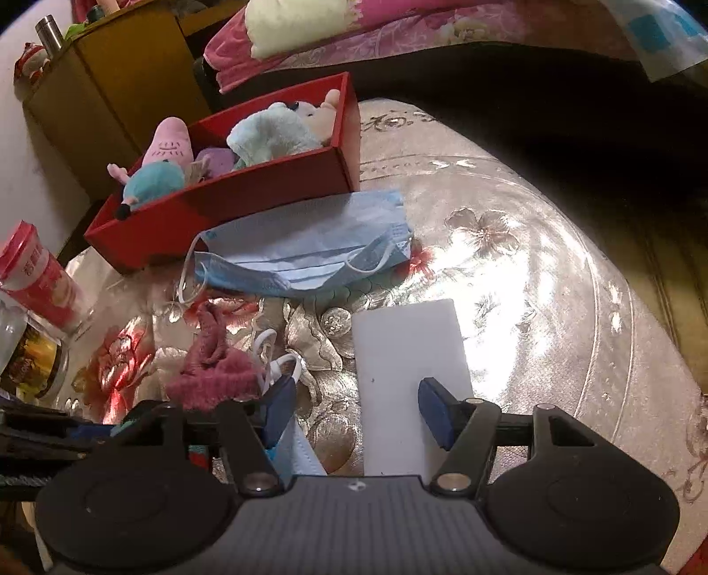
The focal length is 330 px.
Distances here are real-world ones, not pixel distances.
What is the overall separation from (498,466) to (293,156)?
222 millimetres

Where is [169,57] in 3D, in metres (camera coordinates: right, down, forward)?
(-0.541, -0.722, 0.625)

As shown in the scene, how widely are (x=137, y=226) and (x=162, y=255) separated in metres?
0.042

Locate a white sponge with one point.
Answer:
[407,354]

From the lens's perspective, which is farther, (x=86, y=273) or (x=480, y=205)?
(x=86, y=273)

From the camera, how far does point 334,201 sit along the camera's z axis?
22.8cm

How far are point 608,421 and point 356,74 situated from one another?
0.508m

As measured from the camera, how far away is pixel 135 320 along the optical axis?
0.259m

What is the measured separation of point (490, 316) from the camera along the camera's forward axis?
18.8 cm

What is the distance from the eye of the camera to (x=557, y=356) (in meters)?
0.166

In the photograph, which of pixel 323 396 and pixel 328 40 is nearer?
pixel 323 396

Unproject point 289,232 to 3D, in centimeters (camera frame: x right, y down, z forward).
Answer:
(-5.0, -5.6, 23.6)

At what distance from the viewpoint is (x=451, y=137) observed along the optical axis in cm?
29.2

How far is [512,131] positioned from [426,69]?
17.1 cm

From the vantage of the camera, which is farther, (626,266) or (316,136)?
(626,266)

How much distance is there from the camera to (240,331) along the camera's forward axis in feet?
0.735

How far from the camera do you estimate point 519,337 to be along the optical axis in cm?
17.7

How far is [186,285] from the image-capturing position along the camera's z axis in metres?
0.263
